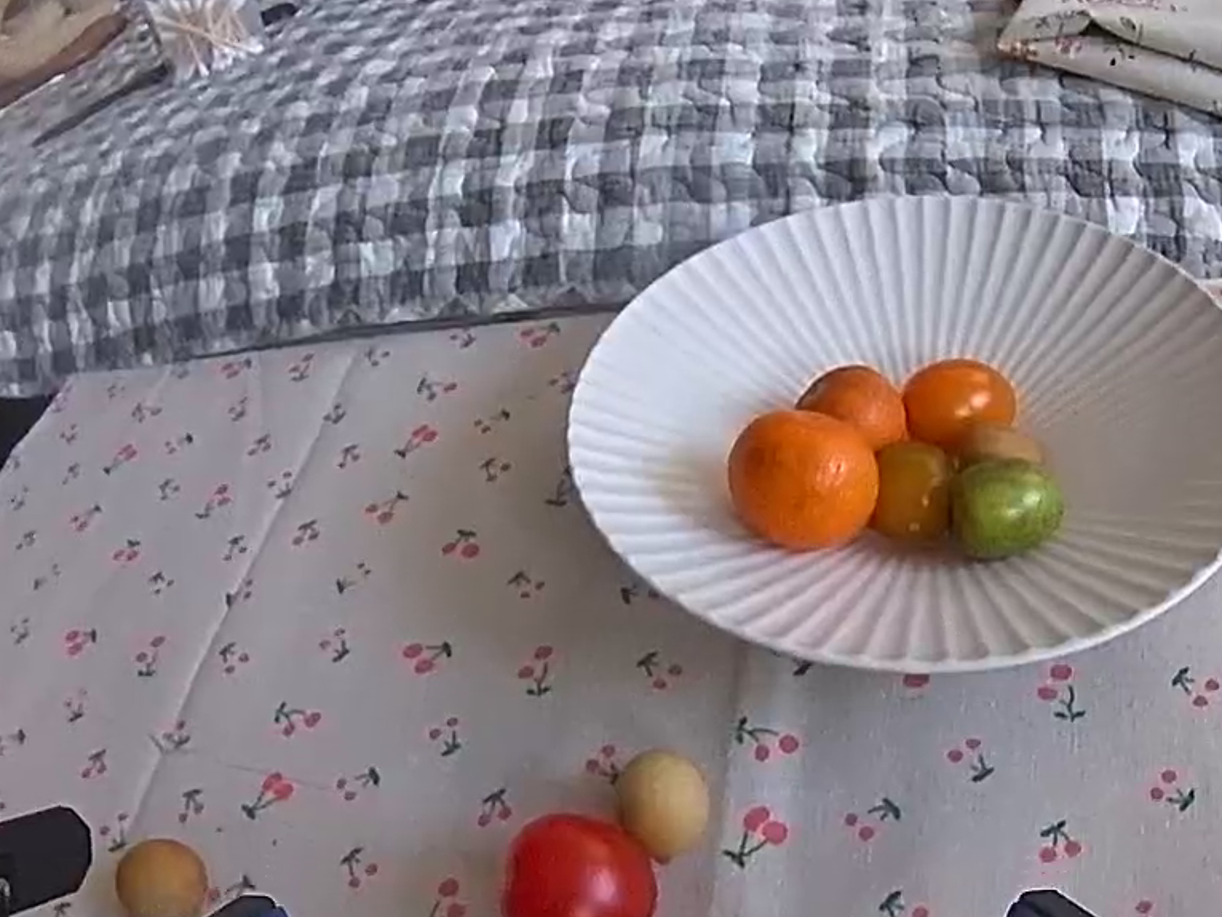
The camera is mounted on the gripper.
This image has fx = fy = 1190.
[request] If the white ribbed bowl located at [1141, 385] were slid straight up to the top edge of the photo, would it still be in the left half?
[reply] no
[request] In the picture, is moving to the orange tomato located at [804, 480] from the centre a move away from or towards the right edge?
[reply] towards
